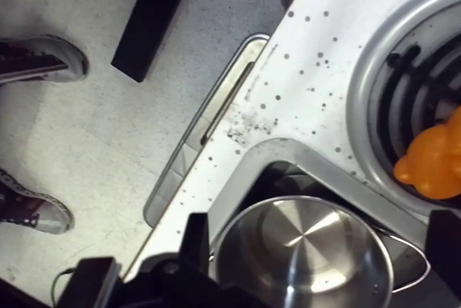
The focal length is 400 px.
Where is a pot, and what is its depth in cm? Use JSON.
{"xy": [295, 252], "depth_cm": 30.4}
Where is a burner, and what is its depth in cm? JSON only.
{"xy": [405, 106], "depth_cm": 21.9}
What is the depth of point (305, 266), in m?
0.307
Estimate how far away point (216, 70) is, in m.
0.819
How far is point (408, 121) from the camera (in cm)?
22.2
